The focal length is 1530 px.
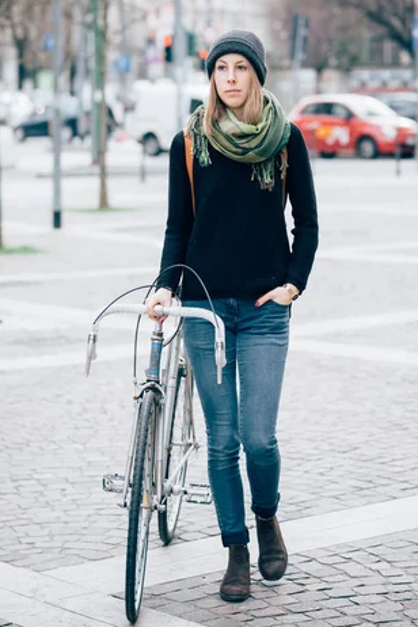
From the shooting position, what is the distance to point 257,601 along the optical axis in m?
4.89

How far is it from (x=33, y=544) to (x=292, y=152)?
1752 mm

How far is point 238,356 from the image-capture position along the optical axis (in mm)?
4955

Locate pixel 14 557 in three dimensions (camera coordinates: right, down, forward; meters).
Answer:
(-0.69, 0.86, 5.39)

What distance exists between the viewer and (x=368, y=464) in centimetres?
684

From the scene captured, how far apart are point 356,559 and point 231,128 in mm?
1607

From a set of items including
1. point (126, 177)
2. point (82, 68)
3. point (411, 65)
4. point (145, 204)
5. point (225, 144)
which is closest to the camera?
point (225, 144)

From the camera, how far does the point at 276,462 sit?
16.6ft

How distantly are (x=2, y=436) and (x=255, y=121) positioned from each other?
10.3 feet

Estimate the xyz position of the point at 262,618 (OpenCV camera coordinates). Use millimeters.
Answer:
(164, 935, 4712)

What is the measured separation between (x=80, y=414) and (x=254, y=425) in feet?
10.3

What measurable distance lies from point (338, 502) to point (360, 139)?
34.0 m

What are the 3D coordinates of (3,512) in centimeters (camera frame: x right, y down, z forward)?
(-81, 79, 605)

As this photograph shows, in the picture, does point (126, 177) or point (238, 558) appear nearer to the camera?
point (238, 558)

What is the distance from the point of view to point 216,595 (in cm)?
492

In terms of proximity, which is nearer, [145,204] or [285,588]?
[285,588]

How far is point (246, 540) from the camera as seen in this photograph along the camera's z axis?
502 centimetres

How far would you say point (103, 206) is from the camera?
22.7 metres

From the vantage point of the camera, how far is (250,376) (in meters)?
4.91

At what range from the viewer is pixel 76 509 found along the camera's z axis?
240 inches

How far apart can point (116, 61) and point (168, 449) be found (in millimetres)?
65656

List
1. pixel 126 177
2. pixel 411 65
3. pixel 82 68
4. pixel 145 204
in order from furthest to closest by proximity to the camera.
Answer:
pixel 411 65, pixel 82 68, pixel 126 177, pixel 145 204

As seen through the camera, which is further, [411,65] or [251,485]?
[411,65]
